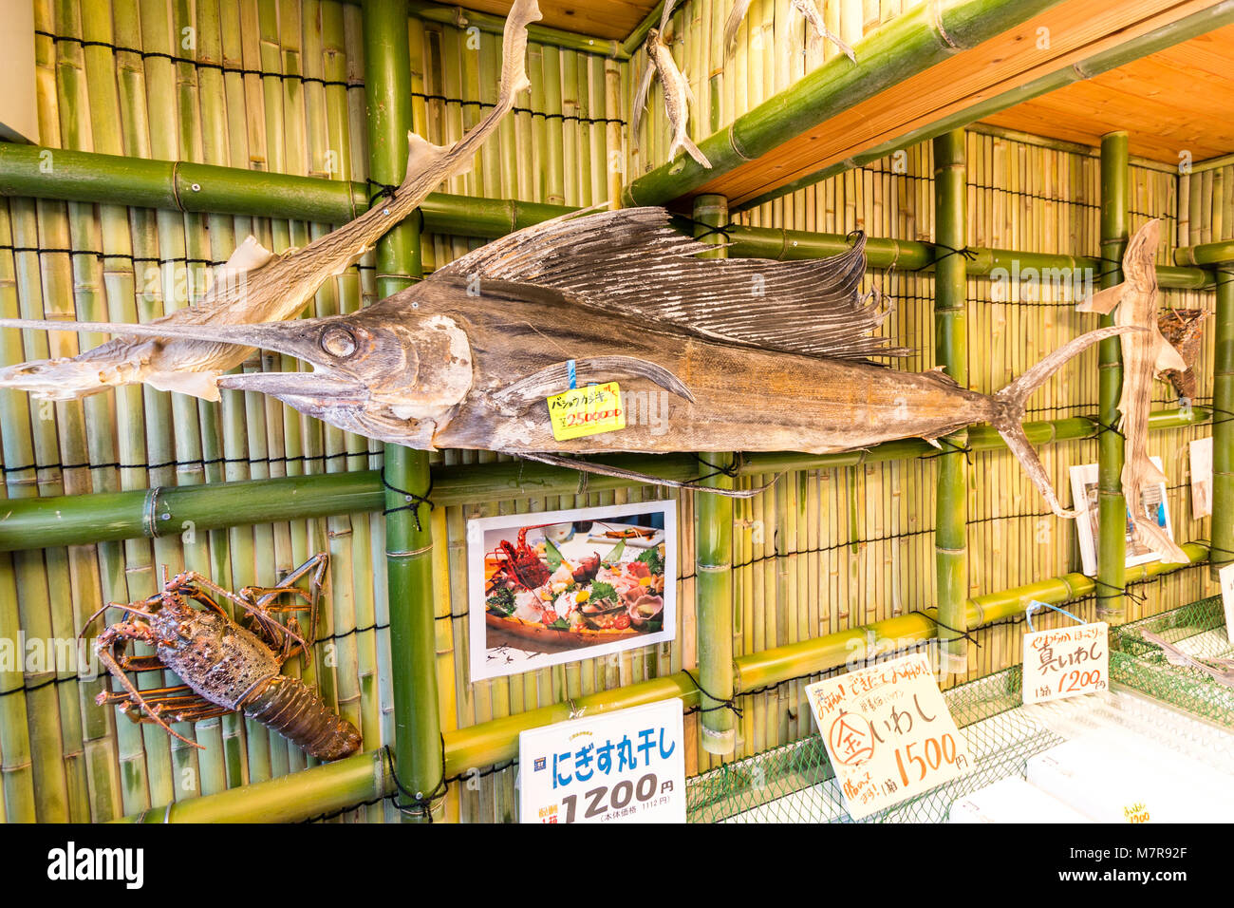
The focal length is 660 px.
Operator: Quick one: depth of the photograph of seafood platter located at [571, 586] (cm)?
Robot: 101.5 cm
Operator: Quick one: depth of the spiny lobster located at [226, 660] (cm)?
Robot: 79.1 cm
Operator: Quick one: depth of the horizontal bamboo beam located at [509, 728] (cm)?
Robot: 94.7 cm
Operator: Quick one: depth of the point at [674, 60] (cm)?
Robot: 91.1 cm
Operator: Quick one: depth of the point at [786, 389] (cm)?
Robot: 87.6 cm
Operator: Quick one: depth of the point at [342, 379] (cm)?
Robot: 67.2 cm
